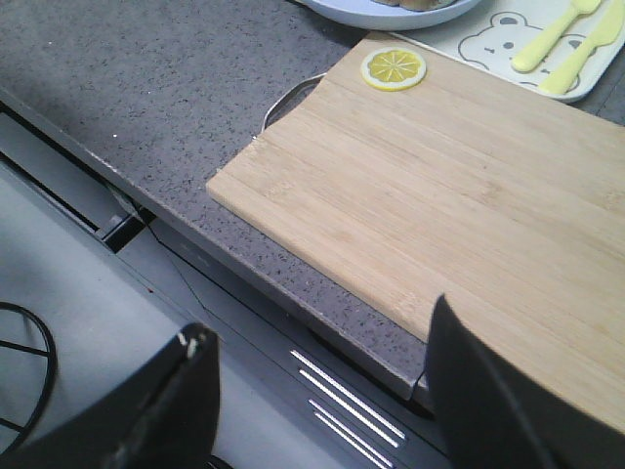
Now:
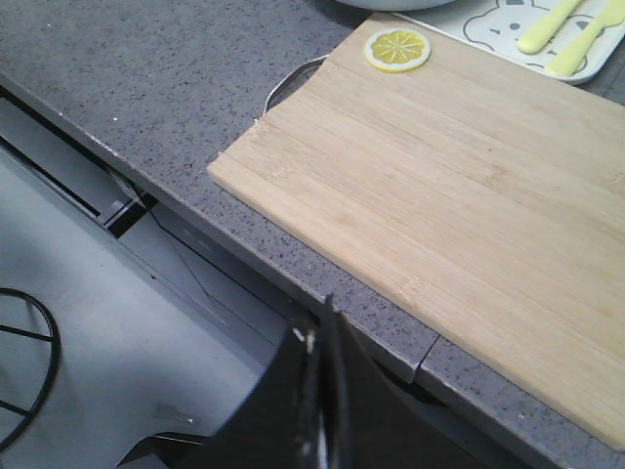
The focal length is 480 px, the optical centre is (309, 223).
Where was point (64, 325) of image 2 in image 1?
[61, 340]
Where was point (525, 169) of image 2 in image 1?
[520, 186]
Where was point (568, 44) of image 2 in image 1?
[561, 63]
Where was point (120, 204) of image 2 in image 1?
[119, 219]
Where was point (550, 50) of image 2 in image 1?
[543, 69]
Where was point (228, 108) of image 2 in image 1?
[226, 126]
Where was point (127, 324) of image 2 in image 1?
[124, 339]
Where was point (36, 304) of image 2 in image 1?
[33, 318]
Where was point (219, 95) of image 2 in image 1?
[218, 112]
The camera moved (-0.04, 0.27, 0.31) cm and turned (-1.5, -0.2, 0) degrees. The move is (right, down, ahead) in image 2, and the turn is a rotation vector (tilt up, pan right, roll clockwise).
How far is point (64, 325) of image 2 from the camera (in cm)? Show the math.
Match in image 1: (61, 340)
Lens distortion: small
With the camera's turn undone = (61, 340) rotated by (1.5, 0.2, 0) degrees = (65, 327)
Disparity in y = 327 - 325 = 2 px, too small to triangulate
Estimated depth ≈ 125.1 cm
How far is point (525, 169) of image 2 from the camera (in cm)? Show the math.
Match in image 1: (520, 186)
Lens distortion: small
With the camera's turn undone = (520, 186) rotated by (1.5, 0.2, 0) degrees = (523, 173)
Disparity in y = 173 - 169 = 4 px, too small to triangulate
Estimated depth ≈ 35.4 cm
